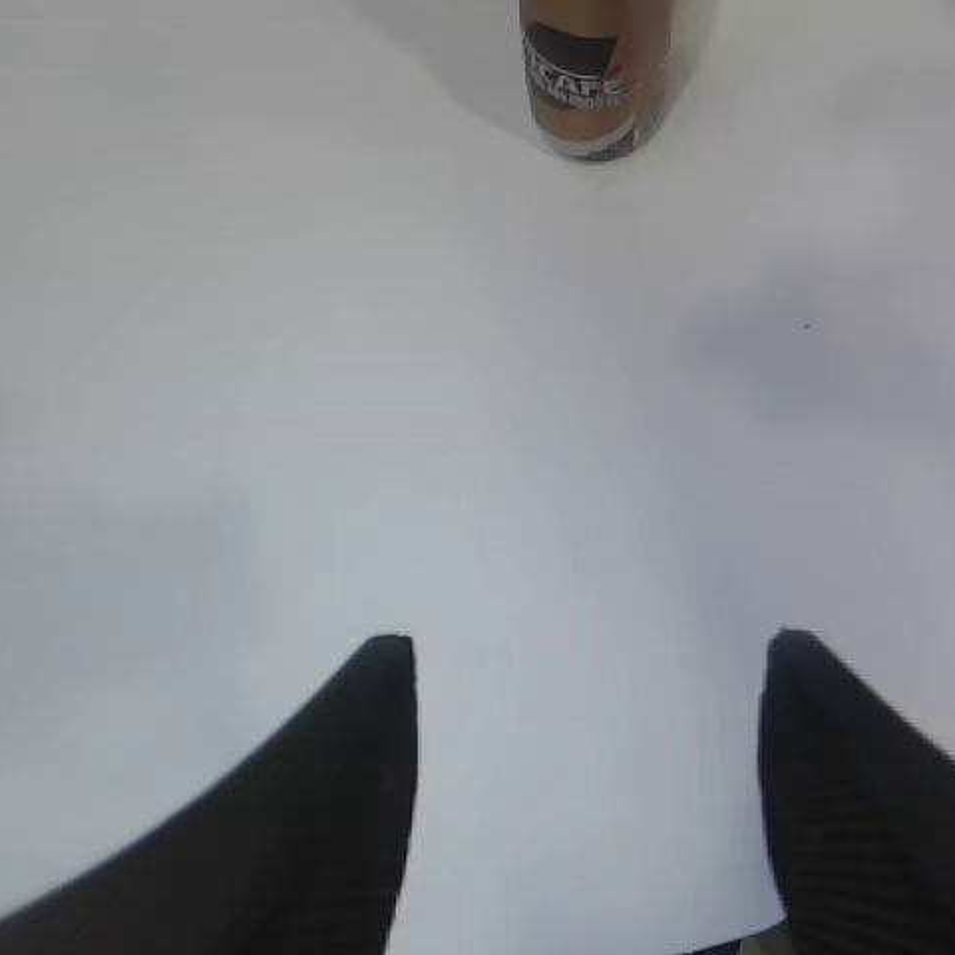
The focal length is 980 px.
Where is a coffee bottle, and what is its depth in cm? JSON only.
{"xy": [597, 54], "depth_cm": 34.9}
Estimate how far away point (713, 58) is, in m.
0.44
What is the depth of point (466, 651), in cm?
38.5
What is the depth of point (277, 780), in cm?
8.4
